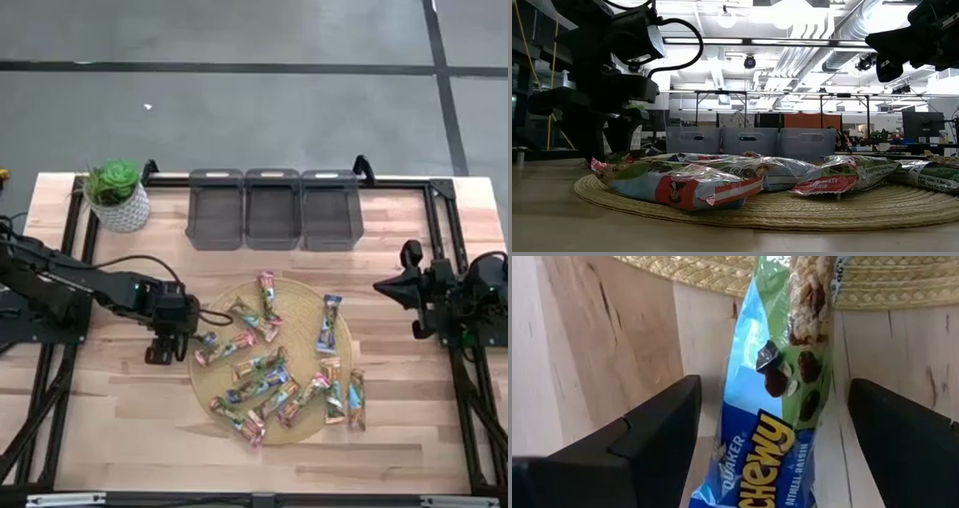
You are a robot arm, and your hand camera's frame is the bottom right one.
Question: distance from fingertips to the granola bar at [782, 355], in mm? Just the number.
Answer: 27

